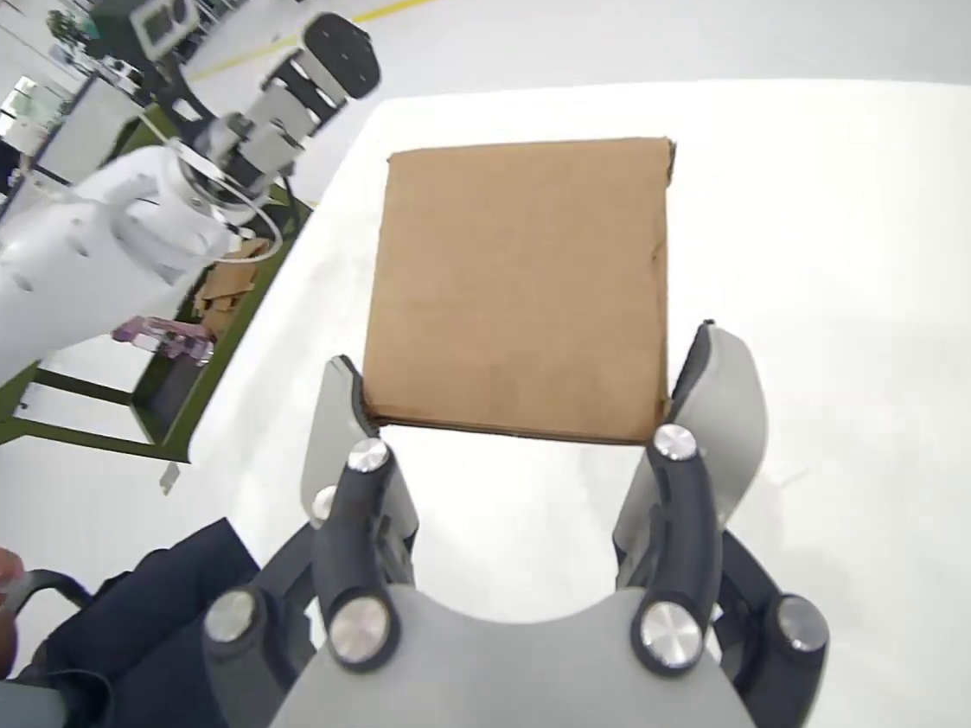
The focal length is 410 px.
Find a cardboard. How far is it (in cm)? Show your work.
Position in the image: (520, 308)
Opposite edges: (375, 284), (666, 291)
Size in pixels = √((666 - 375)² + (291 - 284)²) = 291 px
True size ≈ 7.3 cm
Distance from the camera = focal length × true size / size in pixels = 410 × 7.3 / 291 = 10.3 cm
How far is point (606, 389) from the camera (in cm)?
9.2
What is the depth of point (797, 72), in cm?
100.2
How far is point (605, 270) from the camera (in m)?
0.097
